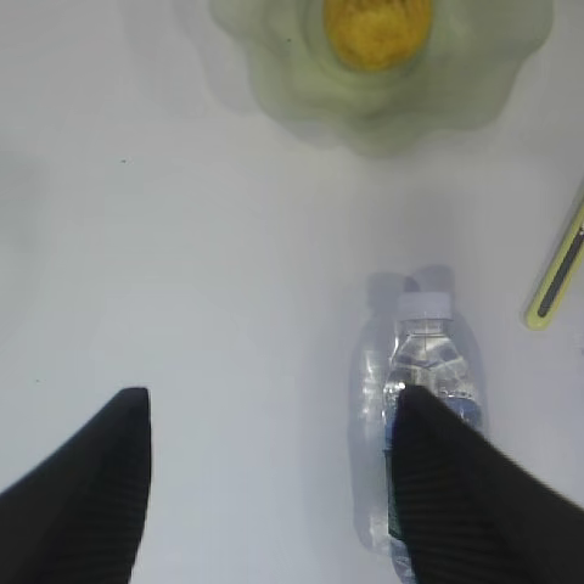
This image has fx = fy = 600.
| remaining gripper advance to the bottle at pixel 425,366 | 23.0 cm |
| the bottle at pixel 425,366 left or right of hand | Right |
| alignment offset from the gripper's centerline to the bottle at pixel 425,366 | Right by 9.8 cm and down by 11.4 cm |
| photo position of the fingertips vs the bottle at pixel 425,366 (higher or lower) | Lower |
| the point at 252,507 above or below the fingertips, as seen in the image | Below |
